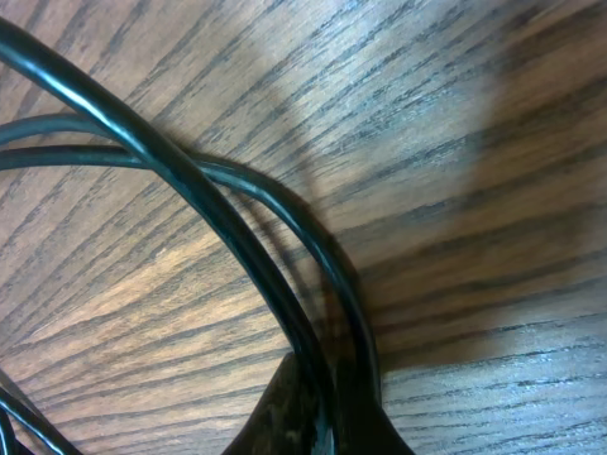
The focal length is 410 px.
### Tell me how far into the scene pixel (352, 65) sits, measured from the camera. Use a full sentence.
In this image, the depth of pixel (352, 65) is roughly 72 millimeters.

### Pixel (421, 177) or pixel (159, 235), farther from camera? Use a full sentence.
Depth comparison of pixel (421, 177) and pixel (159, 235): the farther is pixel (159, 235).

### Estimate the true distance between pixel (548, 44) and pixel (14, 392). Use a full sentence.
The real-world distance between pixel (548, 44) and pixel (14, 392) is approximately 215 millimeters.

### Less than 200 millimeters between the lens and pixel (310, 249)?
yes

